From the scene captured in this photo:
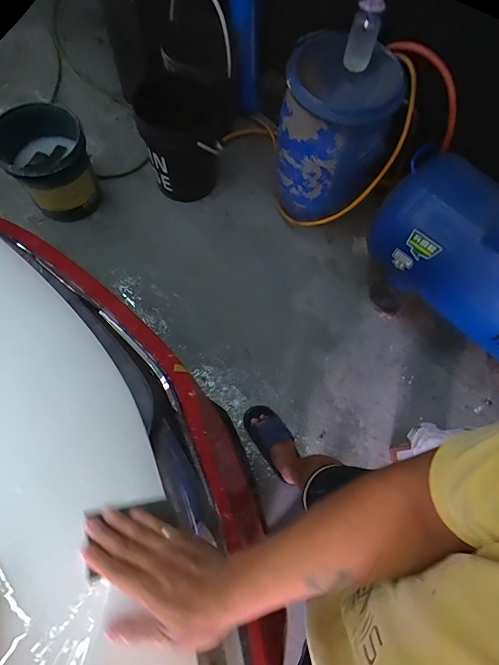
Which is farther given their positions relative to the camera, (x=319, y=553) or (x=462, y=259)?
(x=462, y=259)

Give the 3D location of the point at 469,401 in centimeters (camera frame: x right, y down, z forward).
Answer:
(84.0, 26.5, 141.6)

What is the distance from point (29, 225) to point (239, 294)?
0.973 meters

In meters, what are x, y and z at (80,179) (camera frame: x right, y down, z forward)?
(-0.692, -0.627, 1.521)

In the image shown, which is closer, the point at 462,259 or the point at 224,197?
the point at 462,259

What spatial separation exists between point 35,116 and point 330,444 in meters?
1.662

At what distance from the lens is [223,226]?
1781mm

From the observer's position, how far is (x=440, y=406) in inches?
53.55

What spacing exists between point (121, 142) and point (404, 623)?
2060 mm

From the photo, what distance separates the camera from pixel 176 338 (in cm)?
139.2

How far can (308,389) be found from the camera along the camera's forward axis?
1.373 metres

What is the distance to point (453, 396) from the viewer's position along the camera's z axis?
4.666 ft

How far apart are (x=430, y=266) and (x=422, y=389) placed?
1.635 ft

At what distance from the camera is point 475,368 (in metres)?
1.387

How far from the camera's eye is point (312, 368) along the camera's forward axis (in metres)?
1.381

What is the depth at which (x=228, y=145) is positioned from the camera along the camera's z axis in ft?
5.689

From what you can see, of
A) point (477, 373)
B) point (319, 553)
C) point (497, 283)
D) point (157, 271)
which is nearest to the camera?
point (319, 553)

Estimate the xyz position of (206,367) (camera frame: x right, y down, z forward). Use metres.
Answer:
(-0.159, 0.130, 1.369)

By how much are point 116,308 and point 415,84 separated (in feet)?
4.578

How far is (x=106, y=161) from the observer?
5.795 ft

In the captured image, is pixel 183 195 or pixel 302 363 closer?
pixel 302 363

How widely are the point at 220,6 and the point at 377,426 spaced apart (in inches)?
67.16

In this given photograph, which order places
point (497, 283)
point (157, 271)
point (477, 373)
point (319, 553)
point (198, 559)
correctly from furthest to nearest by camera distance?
point (157, 271) → point (477, 373) → point (497, 283) → point (198, 559) → point (319, 553)
